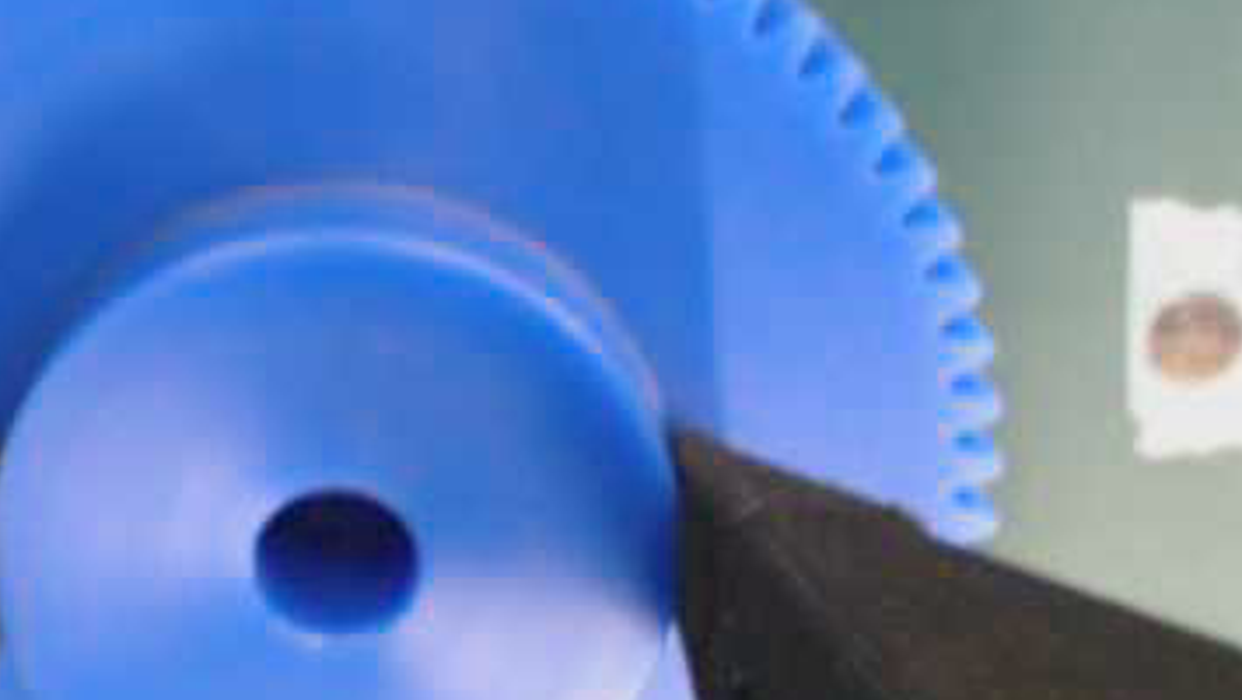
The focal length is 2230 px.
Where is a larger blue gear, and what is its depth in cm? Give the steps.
Position in the image: (236, 183)
Opposite edges: (1, 667), (859, 68)
Span in the image = sqrt((859 - 1)^2 + (667 - 68)^2) = 1046 px
Actual span ≈ 7.5 cm
Depth = focal length * actual span / span in the image = 2230 * 7.5 / 1046 = 16.0 cm
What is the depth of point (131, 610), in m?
0.158
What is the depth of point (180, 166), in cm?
16.0
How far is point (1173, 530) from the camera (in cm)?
27.2
